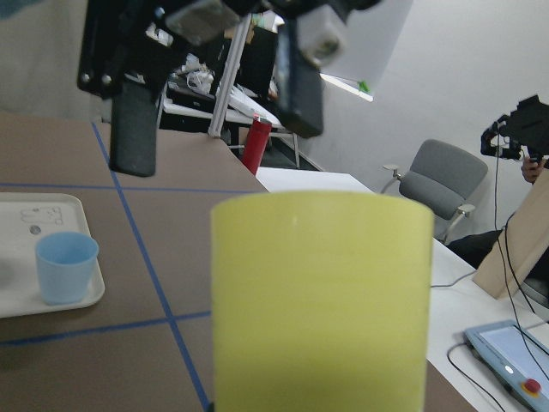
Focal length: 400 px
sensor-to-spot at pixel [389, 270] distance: 11.3 centimetres.
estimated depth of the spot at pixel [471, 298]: 113.8 centimetres.
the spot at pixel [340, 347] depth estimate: 10.9 centimetres.
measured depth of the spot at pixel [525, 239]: 111.9 centimetres.
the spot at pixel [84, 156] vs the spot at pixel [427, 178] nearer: The spot at pixel [84, 156].
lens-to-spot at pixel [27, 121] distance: 103.0 centimetres.
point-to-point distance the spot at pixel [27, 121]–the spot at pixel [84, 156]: 22.4 centimetres.
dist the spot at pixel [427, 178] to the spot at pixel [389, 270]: 267.4 centimetres.
